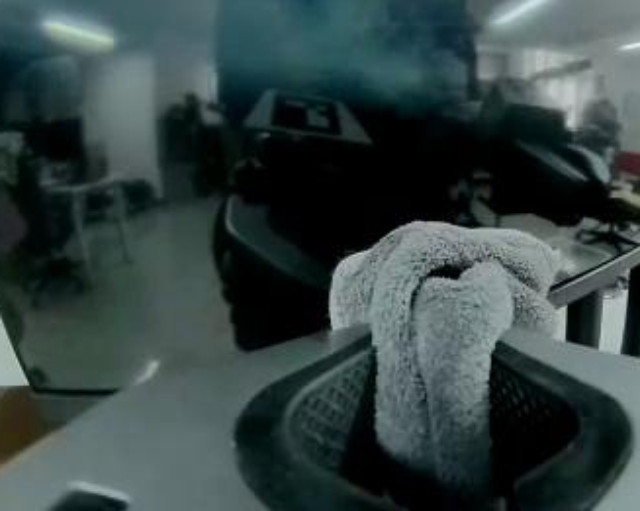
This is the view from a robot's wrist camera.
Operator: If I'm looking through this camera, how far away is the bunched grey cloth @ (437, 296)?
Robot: About 8.7 centimetres
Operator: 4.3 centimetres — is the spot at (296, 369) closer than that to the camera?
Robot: Nope
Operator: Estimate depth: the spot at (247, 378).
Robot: About 9.0 centimetres
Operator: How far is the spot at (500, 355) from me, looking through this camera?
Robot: About 7.9 centimetres
